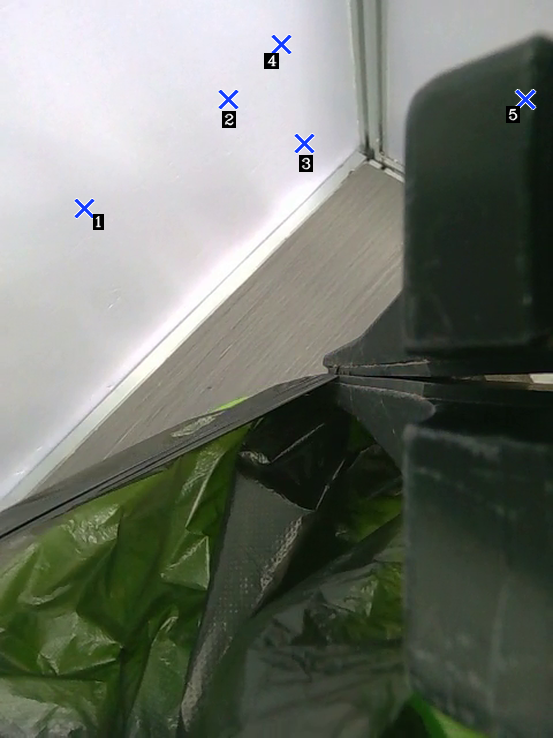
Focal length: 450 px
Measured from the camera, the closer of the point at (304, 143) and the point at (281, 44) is the point at (281, 44).
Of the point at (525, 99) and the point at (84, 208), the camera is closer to the point at (525, 99).
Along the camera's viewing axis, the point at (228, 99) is 0.48 m out.
